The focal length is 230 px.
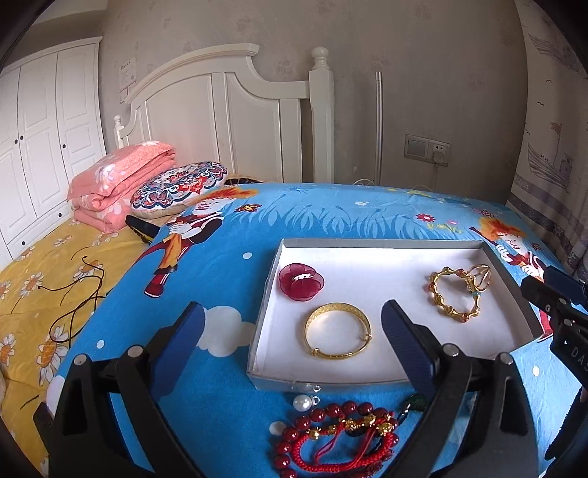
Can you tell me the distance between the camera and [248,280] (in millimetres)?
259

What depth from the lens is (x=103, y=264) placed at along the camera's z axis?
554 millimetres

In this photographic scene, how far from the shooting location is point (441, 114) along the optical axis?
568mm

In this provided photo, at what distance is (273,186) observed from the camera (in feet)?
1.56

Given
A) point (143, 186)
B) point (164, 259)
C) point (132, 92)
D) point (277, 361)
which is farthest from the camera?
point (132, 92)

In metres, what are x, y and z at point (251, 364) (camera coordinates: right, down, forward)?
(-0.029, 0.085, 0.139)

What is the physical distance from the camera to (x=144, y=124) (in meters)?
1.02

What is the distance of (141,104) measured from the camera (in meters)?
0.95

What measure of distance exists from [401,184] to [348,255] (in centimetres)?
65.0

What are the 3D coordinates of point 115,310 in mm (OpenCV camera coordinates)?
(-227, 87, 214)

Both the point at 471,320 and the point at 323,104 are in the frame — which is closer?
the point at 471,320

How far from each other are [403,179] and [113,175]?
1.18 metres

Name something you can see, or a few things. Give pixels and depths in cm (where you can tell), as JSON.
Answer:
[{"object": "yellow flowered sheet", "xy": [33, 302]}, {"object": "plain gold bangle", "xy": [338, 329]}, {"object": "red flower clip", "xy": [301, 281], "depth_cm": 22.0}, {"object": "loose dark cord", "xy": [83, 301]}, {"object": "jointed gold bracelet", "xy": [454, 294]}, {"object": "patterned cushion", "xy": [180, 188], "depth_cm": 61.5}]

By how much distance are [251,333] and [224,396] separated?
6.8 centimetres

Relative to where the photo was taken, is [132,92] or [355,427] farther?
[132,92]

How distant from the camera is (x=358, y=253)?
263mm

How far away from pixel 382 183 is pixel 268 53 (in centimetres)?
69.4

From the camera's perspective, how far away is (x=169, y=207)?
0.61m
